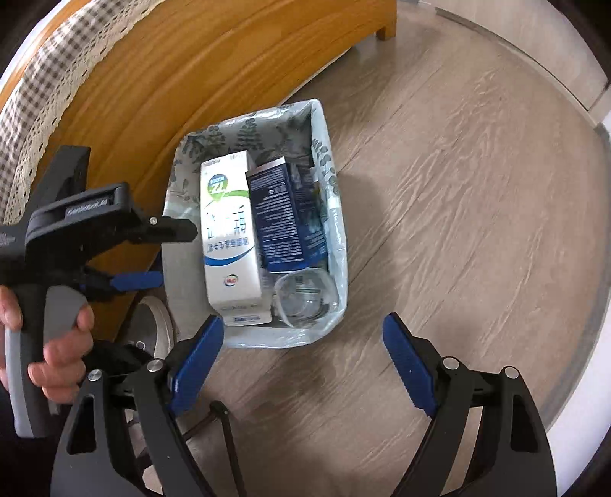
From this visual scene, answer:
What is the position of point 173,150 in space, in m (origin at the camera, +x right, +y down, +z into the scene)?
(-0.205, -0.163, 0.302)

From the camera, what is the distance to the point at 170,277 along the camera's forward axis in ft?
0.810

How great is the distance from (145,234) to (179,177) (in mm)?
194

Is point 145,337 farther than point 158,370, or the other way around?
point 145,337

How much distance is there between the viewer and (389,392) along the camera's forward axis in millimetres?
339

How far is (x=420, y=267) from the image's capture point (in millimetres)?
359

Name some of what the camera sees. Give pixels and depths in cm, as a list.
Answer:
- lined bin (324, 126): 21.4 cm

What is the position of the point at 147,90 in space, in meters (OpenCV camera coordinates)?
(-0.201, -0.210, 0.195)

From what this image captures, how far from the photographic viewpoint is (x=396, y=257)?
0.371m

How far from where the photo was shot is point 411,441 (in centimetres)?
30.8

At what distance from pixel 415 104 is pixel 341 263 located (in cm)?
45.5

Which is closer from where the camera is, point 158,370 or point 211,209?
point 158,370

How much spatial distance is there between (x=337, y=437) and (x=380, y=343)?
20.9 cm

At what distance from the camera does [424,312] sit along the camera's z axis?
34.7cm

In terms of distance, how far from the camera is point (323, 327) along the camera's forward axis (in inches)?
7.27

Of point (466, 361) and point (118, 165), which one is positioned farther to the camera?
point (466, 361)

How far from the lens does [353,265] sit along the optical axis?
38.5 centimetres

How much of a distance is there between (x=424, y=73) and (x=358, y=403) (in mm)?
762
